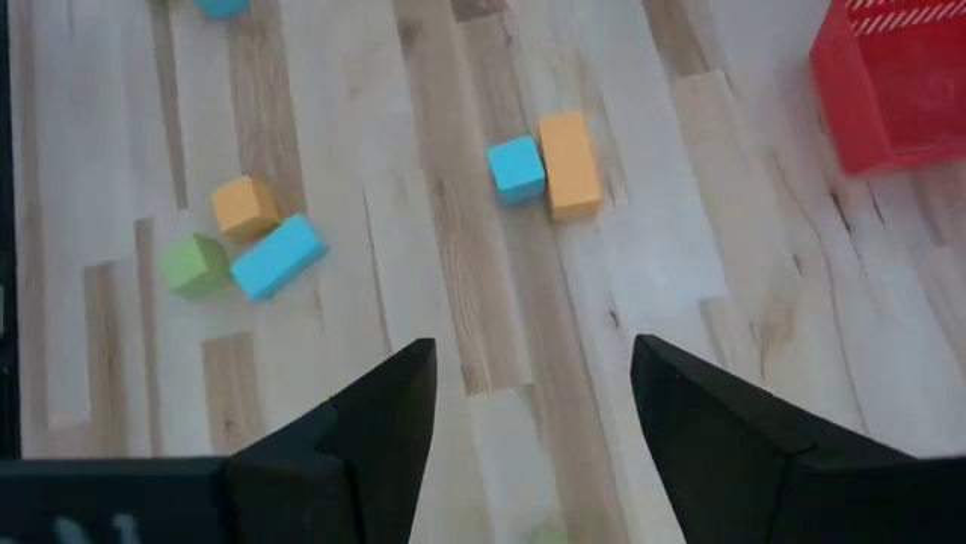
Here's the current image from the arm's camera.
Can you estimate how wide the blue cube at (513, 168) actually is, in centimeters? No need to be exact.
3 cm
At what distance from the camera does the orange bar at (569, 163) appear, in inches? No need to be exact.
12 in
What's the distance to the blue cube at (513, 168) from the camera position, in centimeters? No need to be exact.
30 cm
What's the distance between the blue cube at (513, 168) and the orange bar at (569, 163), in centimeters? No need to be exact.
3 cm
